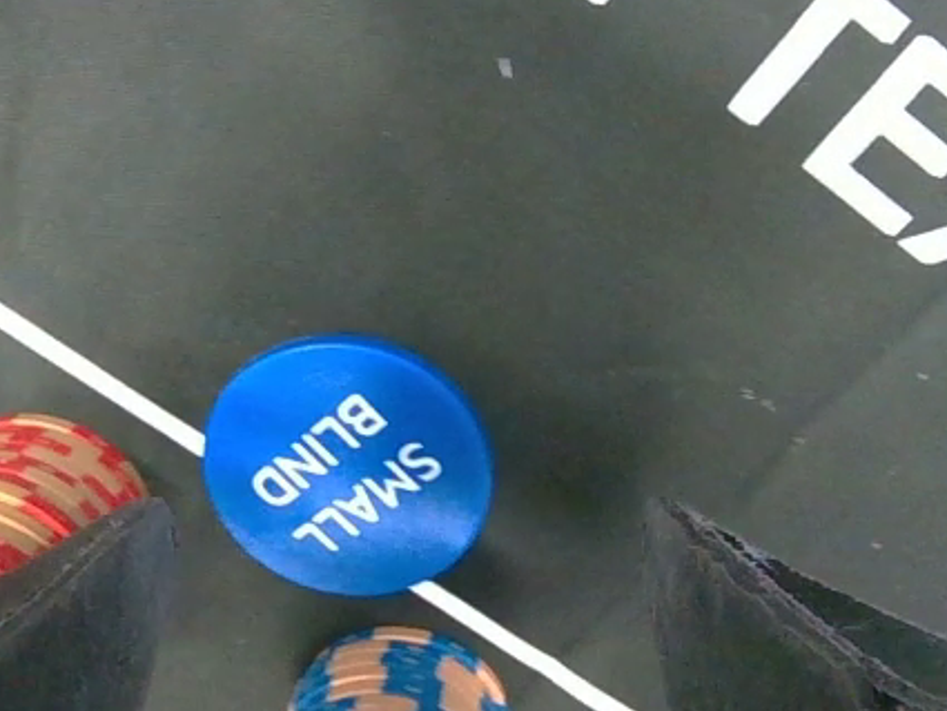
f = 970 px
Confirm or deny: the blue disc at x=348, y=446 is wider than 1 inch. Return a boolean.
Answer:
true
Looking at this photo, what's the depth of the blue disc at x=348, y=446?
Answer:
Somewhere near 6.2 inches.
